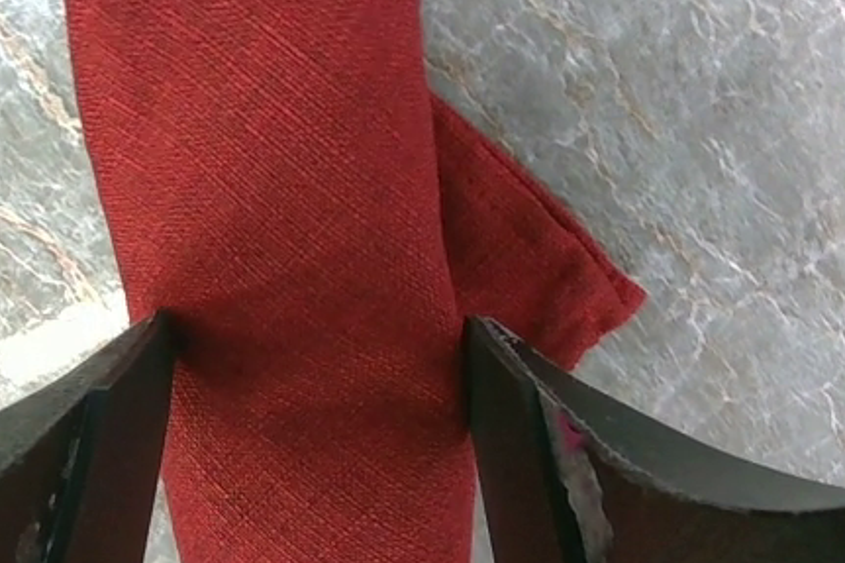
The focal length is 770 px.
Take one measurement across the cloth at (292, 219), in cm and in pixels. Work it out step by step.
True span ≈ 8.2 cm
Opposite edges: (119, 259), (518, 169)
Span in the image = √((518 − 119)² + (259 − 169)²) = 409 px
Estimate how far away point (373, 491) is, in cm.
14.1
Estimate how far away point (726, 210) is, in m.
0.166
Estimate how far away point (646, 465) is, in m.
0.078
